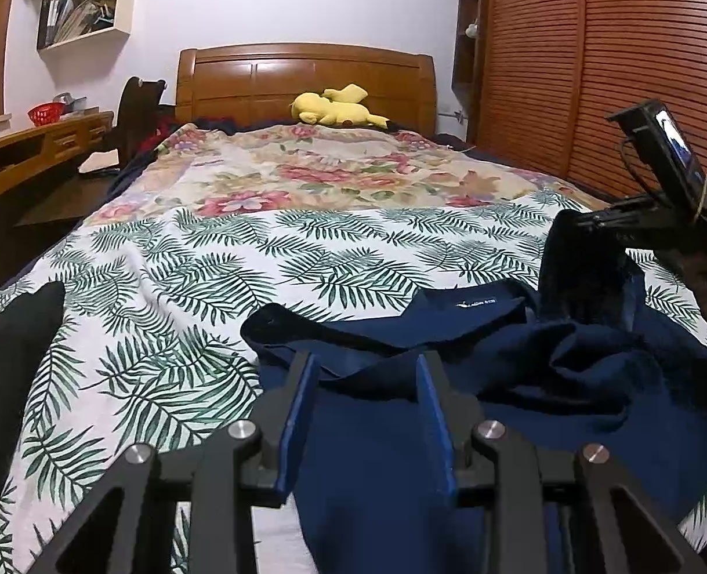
The point at (649, 255) and the point at (448, 48): distance (cm)? Round it. Just the number.
190
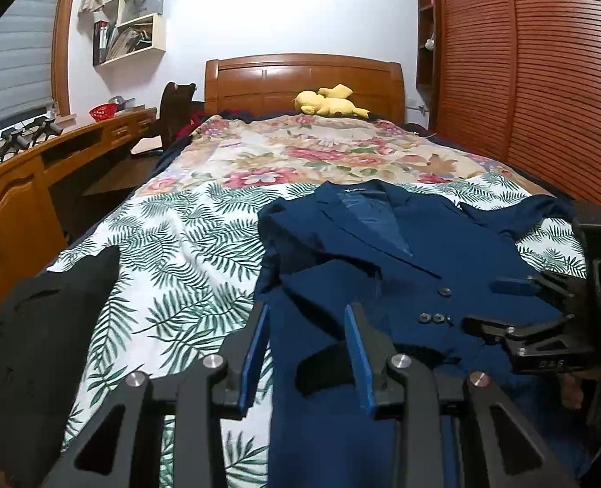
The point at (111, 154) and the point at (125, 59): distance (cm)? Round it. Just the number.
84
